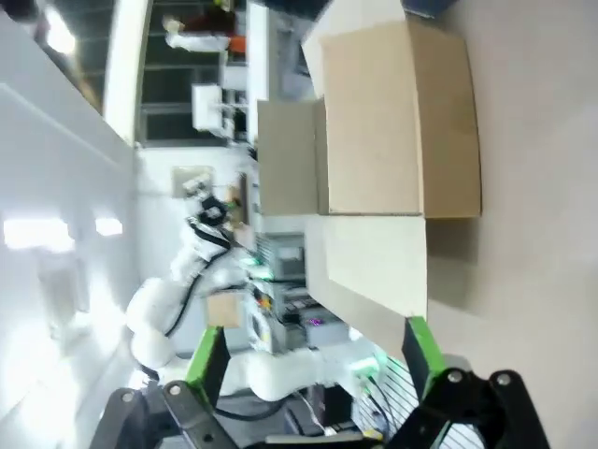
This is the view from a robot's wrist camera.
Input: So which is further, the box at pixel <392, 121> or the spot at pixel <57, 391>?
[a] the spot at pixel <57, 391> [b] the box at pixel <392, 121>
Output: a
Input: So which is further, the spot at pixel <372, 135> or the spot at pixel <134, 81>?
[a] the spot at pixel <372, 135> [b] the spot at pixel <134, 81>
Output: b
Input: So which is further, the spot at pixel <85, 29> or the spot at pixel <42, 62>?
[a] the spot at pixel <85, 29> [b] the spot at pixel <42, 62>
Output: a
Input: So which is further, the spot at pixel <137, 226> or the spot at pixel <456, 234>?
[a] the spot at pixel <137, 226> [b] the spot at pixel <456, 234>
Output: a
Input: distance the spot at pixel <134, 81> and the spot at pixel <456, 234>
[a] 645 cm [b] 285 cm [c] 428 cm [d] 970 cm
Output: a
